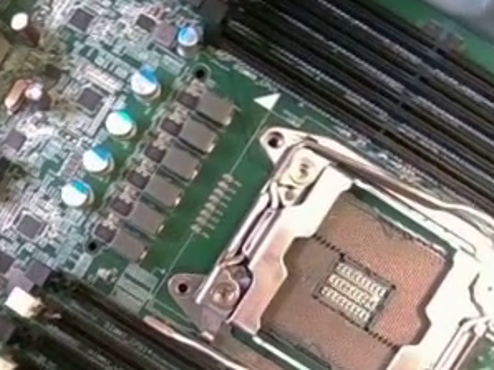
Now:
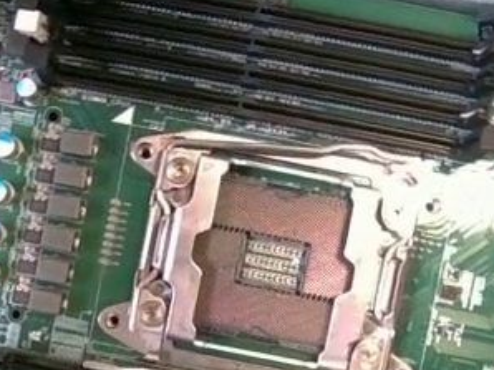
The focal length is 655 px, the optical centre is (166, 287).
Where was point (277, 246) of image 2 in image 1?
[364, 277]
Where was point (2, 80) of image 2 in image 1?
[164, 21]
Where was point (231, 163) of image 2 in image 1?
[353, 183]
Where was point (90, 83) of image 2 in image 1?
[247, 56]
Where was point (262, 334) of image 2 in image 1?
[318, 354]
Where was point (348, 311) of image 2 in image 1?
[408, 363]
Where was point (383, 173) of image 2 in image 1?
[490, 247]
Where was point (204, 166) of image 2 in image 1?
[327, 176]
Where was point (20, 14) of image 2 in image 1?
out of view
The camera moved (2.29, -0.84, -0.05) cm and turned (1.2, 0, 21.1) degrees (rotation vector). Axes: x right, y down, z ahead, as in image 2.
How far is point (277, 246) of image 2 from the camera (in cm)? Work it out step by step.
Match in image 1: (364, 277)
Lens distortion: small
With the camera's turn undone = (364, 277) rotated by (-1.2, 0, -21.1) degrees = (349, 220)
Parallax in x = 349 − 277 = 72 px
Pixels from centre = 349 − 166 = 183 px
Depth = (focal length × move right − pixels from centre × move ahead) ÷ parallax = (655 × 2.29 − 183 × (-0.05)) ÷ 72 = (1499.95 − (-9.15)) ÷ 72 = 1509.1 ÷ 72 = 21.0 cm
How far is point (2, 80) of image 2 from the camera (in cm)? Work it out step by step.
Match in image 1: (164, 21)
Lens distortion: small
With the camera's turn undone = (164, 21) rotated by (-1.2, 0, -21.1) degrees = (72, 55)
Parallax in x = 72 − 2 = 70 px
Pixels from centre = 72 − 166 = -94 px
Depth = (focal length × move right − pixels from centre × move ahead) ÷ parallax = (655 × 2.29 − (-94) × (-0.05)) ÷ 70 = (1499.95 − 4.7) ÷ 70 = 1495.25 ÷ 70 = 21.4 cm
